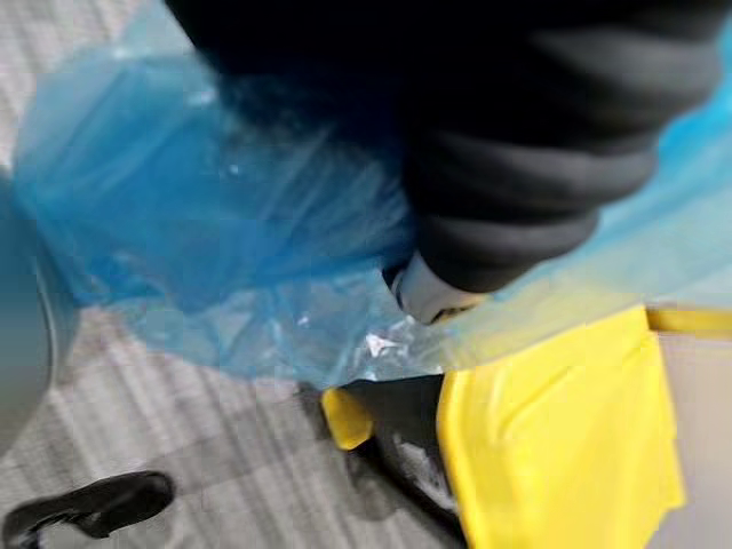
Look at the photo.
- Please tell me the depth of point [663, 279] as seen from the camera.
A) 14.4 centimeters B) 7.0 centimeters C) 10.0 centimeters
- C) 10.0 centimeters
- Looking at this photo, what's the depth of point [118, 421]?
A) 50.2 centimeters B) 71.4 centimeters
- A) 50.2 centimeters
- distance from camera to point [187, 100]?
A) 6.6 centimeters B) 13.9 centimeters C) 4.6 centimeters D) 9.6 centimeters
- A) 6.6 centimeters
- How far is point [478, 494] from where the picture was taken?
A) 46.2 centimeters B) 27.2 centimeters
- B) 27.2 centimeters
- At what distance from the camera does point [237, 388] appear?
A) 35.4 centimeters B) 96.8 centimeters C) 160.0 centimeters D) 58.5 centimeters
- D) 58.5 centimeters
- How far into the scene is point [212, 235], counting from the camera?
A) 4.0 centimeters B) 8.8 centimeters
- B) 8.8 centimeters
